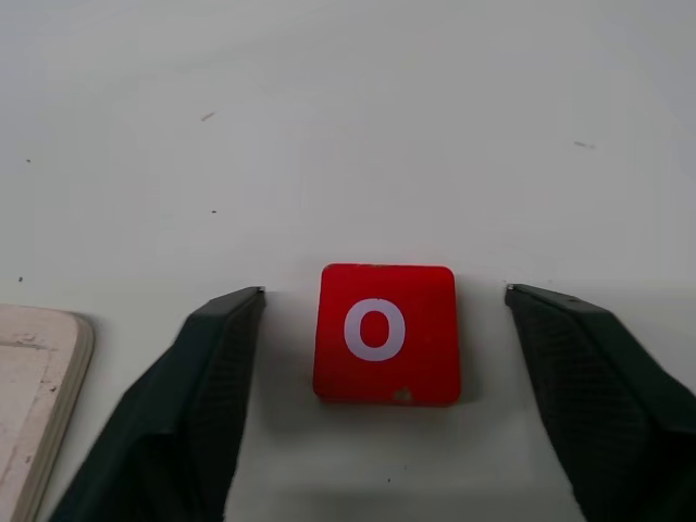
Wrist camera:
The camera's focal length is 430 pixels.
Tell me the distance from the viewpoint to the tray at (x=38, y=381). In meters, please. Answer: 0.102 m
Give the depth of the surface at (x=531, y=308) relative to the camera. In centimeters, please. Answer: 9.1 cm
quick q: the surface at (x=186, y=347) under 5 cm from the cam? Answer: Nope
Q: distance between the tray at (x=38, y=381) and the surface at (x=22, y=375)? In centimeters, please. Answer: 0.5 cm
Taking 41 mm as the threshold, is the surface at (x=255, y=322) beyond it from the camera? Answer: Yep
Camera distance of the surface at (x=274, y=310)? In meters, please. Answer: 0.111 m
